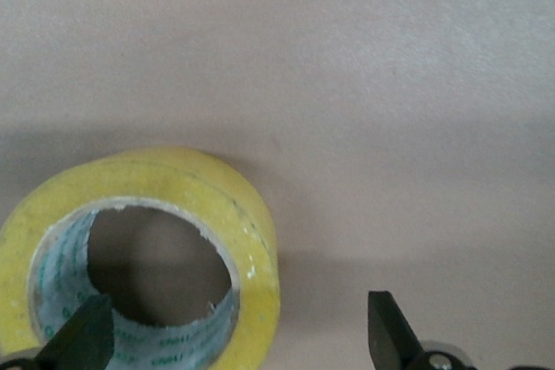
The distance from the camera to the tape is 16.4 cm.
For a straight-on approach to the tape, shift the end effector 1.9 cm to the left and 2.5 cm down.
